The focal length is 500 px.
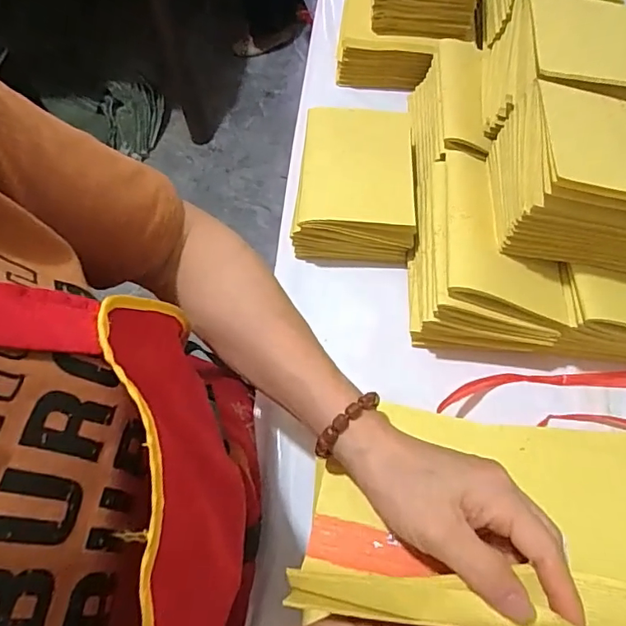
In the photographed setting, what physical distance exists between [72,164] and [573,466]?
0.35 metres

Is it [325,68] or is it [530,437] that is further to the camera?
[325,68]

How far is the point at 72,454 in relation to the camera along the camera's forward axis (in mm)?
205

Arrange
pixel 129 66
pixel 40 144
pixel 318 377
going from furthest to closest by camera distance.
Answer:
pixel 129 66 → pixel 318 377 → pixel 40 144

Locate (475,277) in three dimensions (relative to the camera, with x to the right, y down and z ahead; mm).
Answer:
(135, -32, 400)

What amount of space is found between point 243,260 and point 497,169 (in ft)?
0.83

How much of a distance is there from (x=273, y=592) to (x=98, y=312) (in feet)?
1.03

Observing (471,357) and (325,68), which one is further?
(325,68)

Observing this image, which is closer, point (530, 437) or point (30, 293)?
point (30, 293)

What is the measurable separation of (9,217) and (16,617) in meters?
0.14

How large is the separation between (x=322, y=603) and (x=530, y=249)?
29.8 centimetres

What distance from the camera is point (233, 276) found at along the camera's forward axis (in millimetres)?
336

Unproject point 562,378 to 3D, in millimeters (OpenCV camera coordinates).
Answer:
(240, 58, 479)

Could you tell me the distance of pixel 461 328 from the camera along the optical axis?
439 mm

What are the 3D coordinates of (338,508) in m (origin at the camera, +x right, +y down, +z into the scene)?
(0.019, 0.119, 0.344)

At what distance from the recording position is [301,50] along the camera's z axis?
192.9cm

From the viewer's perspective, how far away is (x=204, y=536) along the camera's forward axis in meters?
0.28

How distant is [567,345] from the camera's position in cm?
44.8

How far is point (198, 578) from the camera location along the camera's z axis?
0.27 metres

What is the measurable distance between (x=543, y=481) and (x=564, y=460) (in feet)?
0.07

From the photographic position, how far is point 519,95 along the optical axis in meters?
0.40

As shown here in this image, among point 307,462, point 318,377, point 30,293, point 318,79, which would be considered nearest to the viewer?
point 30,293

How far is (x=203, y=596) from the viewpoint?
0.27 m
